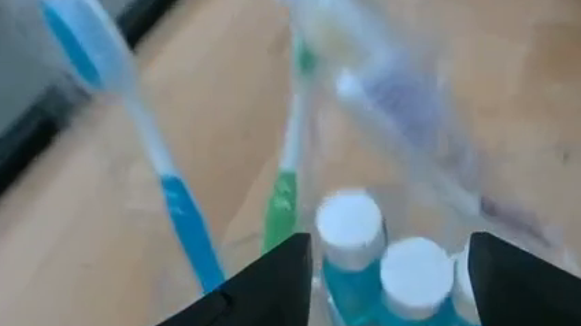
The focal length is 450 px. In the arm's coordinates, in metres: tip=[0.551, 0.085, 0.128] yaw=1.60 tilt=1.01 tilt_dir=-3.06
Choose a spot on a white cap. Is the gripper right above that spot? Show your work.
White cap: at (415, 262)
Spot straight below the gripper: (390, 306)
Gap right in the picture ≈ 0.008 m
Gap up in the picture ≈ 0.013 m
Picture right, in the arm's axes = (cos(yaw), sin(yaw)) = (cos(1.60), sin(1.60)) = (-0.029, 1.000)
Picture up, in the arm's axes = (-sin(yaw), cos(yaw)) = (-1.000, -0.029)
Move = gap right × picture right + gap up × picture up = 0.008 × (-0.029, 1.000) + 0.013 × (-1.000, -0.029) = (-0.013, 0.008) m
Goal = tip + move = (0.551, 0.085) + (-0.013, 0.008) = (0.538, 0.093) m
Distance to move = √((-0.013)² + 0.008²) = 0.015 m
Lined up (within 0.02 m)? 0.015 < 0.02, so yes
